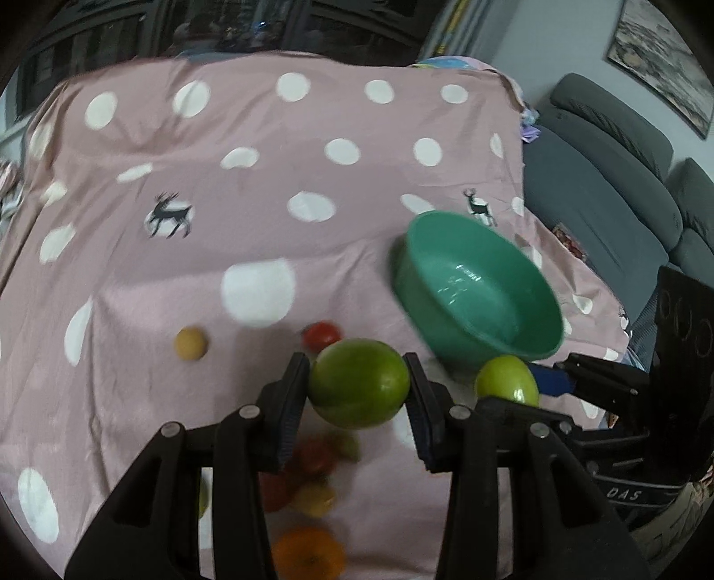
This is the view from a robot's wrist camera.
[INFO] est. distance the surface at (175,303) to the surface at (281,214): 7.6 inches
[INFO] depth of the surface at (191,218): 11.4 inches
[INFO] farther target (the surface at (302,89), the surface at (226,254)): the surface at (302,89)
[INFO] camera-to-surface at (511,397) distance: 4.6 inches
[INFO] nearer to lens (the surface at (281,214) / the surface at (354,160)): the surface at (281,214)
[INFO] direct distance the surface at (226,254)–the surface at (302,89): 15.8 inches
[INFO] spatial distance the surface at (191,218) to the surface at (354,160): 12.9 inches
